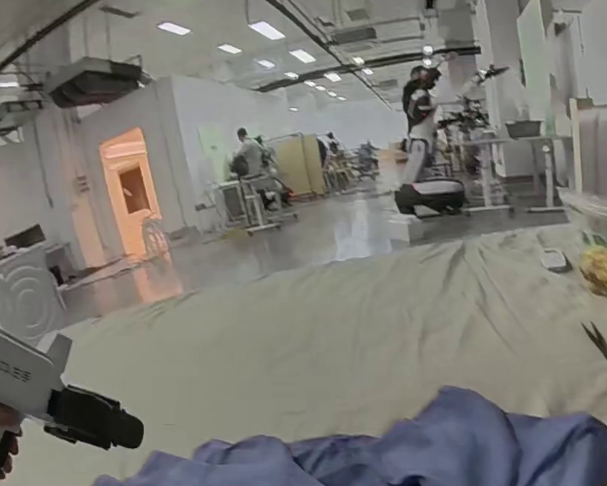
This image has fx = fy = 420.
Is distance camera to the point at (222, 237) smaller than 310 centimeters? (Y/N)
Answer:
N
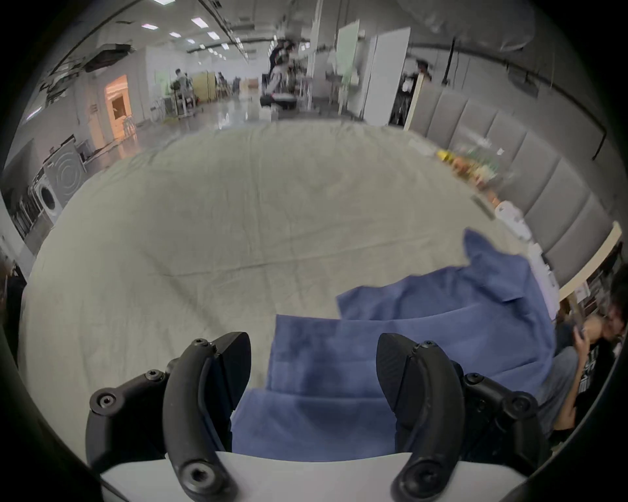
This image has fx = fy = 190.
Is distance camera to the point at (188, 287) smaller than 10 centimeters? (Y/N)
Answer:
N
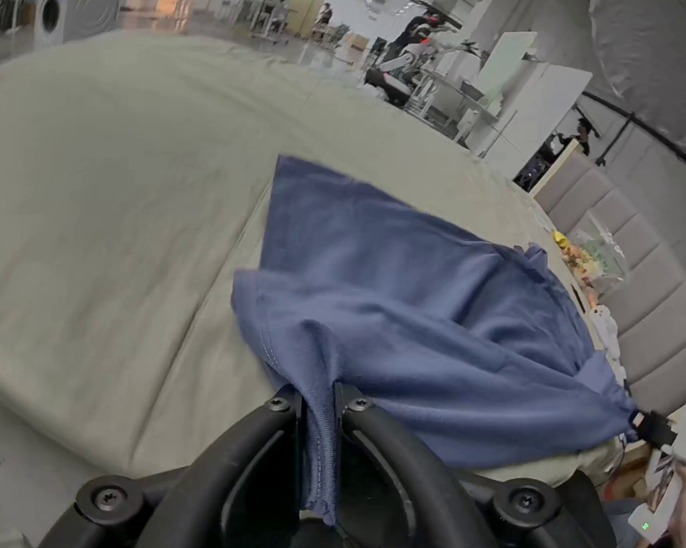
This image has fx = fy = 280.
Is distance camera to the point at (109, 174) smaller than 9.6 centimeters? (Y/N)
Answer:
N
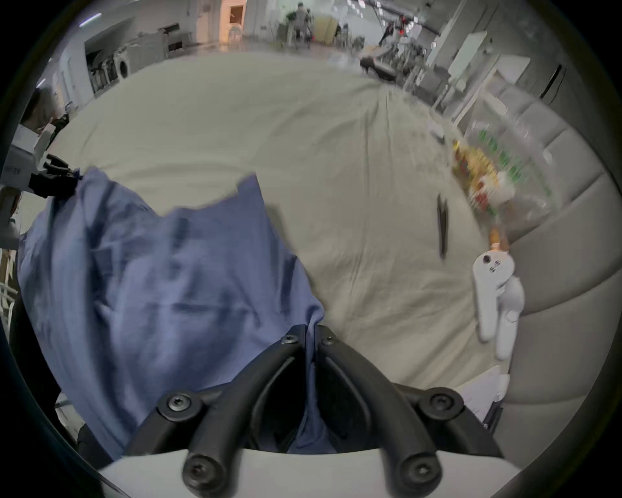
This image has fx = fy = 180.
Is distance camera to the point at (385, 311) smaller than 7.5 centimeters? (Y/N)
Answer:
N
